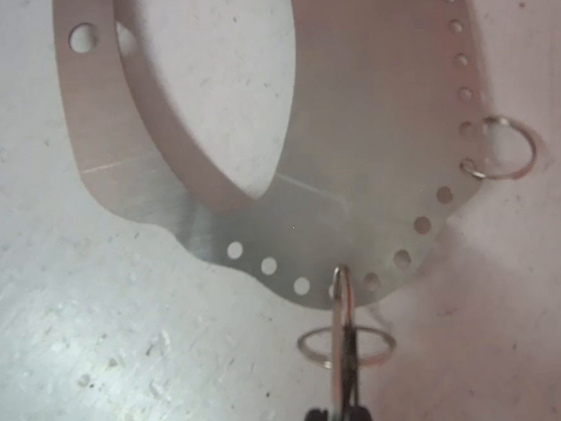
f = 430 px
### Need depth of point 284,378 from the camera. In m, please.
about 0.122 meters

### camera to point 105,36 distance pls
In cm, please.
about 14.2 centimeters

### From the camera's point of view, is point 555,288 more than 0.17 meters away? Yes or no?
no

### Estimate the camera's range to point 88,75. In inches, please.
about 5.6 inches

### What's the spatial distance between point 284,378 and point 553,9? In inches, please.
about 5.1 inches

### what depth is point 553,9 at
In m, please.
about 0.119 meters

